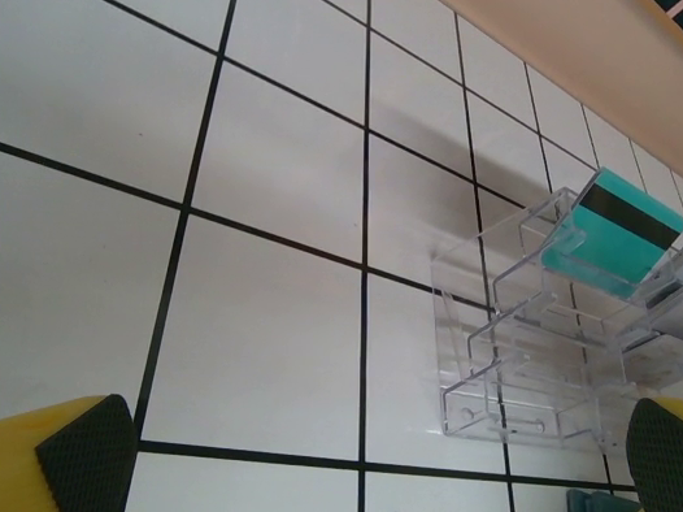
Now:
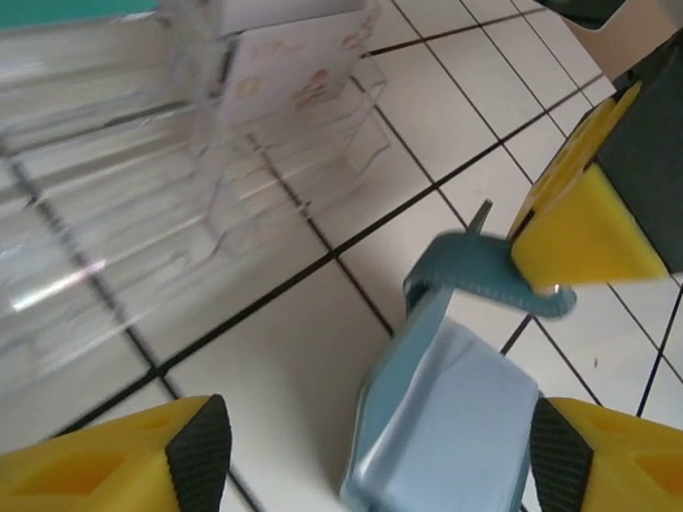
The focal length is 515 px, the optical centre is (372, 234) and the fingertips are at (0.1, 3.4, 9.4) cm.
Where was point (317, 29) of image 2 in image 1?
out of view
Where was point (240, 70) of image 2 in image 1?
[642, 349]
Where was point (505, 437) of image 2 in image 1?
out of view
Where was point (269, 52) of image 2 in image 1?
[664, 349]
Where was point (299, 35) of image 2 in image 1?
[682, 348]
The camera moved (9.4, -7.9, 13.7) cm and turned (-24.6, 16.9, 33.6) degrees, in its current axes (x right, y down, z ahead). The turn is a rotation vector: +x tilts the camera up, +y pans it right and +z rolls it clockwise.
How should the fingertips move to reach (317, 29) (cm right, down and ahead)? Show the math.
In image 1: out of view, so can't triangulate
Depth by eye ≈ 20.9 cm
Right of the camera = (x − centre x) × depth ÷ focal length = (317 − 372) × 20.9 ÷ 515 = -2.2 cm
Down from the camera = (y − centre y) × depth ÷ focal length = (29 − 234) × 20.9 ÷ 515 = -8.3 cm
Offset = (right, down, depth) − fingertips = (-2.2, -8.3, 20.9) − (0.1, 3.4, 9.4) = (-2.3, -11.7, 11.5) cm
Between the fingers? no
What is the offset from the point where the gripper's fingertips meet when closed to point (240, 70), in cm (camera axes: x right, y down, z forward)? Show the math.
In image 1: (642, 349)
Lens distortion: small
Without the rotation = (642, 349) rotated by (24.6, -16.9, -33.6) degrees = (439, 16)
Shift in x = 439 − 240 = 199 px
Pixels from centre = 439 − 372 = 67 px
Depth = (focal length × move right − pixels from centre × move ahead) ÷ shift = (515 × 9.4 − 67 × 13.7) ÷ 199 = (4841 − 917.9) ÷ 199 = 3923.1 ÷ 199 = 19.7 cm
Right of the camera = (x − centre x) × depth ÷ focal length = (240 − 372) × 19.7 ÷ 515 = -5.0 cm
Down from the camera = (y − centre y) × depth ÷ focal length = (70 − 234) × 19.7 ÷ 515 = -6.3 cm
Offset = (right, down, depth) − fingertips = (-5.0, -6.3, 19.7) − (0.1, 3.4, 9.4) = (-5.1, -9.7, 10.3) cm
Between the fingers? no
